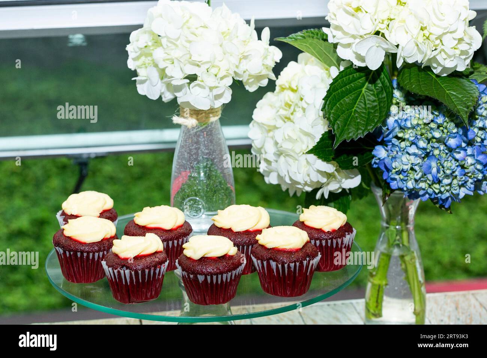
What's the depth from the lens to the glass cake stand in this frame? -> 33.0 inches
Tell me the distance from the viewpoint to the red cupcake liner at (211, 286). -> 33.7 inches
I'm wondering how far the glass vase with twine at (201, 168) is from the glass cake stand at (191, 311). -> 7.3 inches
